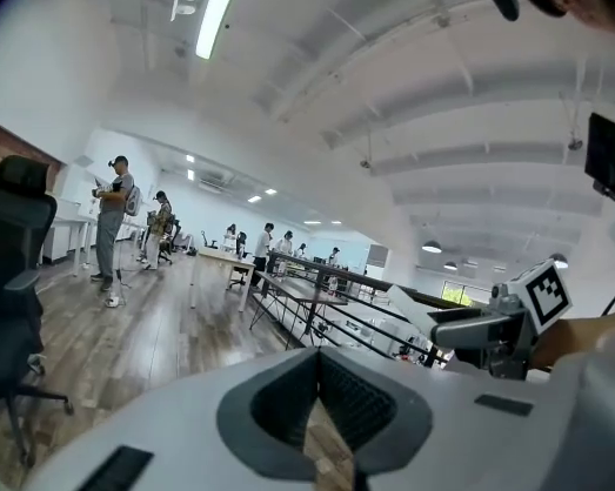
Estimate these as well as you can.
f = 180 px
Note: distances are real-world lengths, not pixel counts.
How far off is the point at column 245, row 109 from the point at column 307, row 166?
I'd say 1.61 meters.
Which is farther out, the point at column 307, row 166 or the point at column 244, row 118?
The point at column 307, row 166 lies farther out.
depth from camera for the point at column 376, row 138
Its depth is about 3.25 meters.
